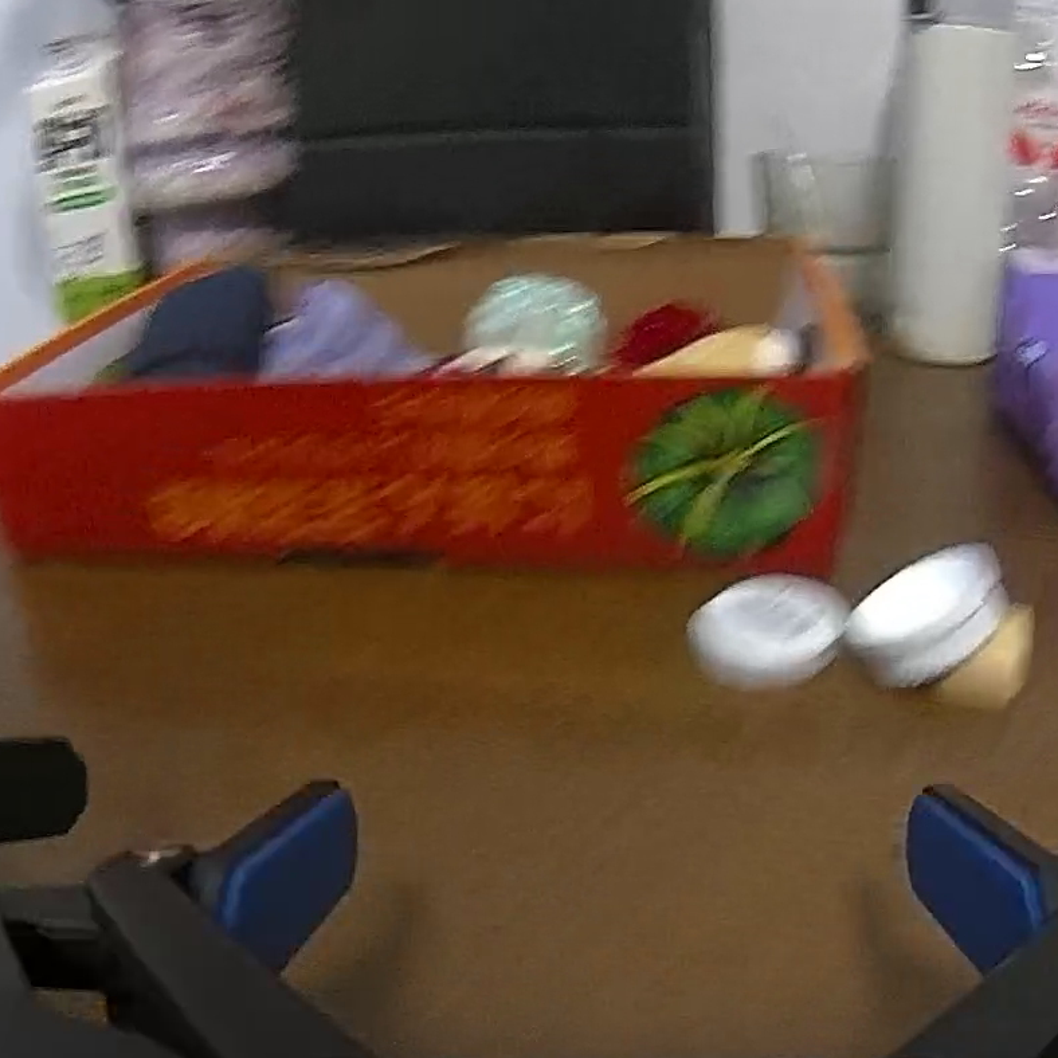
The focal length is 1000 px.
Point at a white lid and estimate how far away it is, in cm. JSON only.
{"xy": [761, 630], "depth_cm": 27.9}
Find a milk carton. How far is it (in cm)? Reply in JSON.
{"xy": [83, 184], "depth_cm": 59.3}
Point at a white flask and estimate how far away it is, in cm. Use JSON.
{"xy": [949, 157], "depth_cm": 47.6}
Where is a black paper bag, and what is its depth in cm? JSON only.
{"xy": [500, 23], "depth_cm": 50.3}
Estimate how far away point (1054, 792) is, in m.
0.228
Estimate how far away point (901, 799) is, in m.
0.229
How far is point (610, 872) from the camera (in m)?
0.211
